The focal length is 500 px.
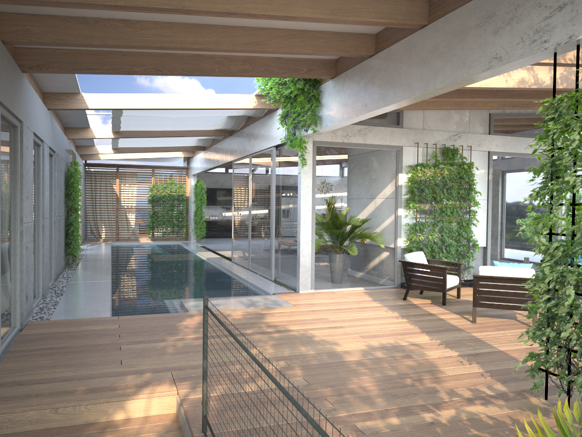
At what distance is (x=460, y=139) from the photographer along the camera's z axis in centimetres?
981

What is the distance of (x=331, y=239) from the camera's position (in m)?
9.00

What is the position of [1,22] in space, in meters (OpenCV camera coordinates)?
(-2.83, -1.92, 4.93)

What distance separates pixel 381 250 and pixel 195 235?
12.2 metres

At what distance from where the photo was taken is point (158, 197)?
20.9m

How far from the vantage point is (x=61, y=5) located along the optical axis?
164 inches

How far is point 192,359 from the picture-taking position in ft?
16.1

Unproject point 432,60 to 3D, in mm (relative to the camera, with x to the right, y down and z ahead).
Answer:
(1444, -1618, 5152)

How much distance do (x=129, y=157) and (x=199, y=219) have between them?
3.55 metres

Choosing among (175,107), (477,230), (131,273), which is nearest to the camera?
(175,107)

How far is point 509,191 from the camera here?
1031 cm

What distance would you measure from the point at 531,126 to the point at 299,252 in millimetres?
5707

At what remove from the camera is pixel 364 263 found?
30.3 ft

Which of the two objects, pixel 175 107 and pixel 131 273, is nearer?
pixel 175 107

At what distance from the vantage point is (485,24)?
4418 millimetres

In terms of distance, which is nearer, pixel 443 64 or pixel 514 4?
pixel 514 4

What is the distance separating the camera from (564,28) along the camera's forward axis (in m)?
3.65

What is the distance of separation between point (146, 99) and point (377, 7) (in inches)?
209

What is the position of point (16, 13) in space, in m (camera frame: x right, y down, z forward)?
(-2.72, -2.03, 4.98)

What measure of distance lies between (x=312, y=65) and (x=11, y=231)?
4494 millimetres

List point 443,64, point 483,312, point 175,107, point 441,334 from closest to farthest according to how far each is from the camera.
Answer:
point 443,64
point 441,334
point 483,312
point 175,107

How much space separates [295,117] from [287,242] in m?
2.41

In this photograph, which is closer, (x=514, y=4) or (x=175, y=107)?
(x=514, y=4)
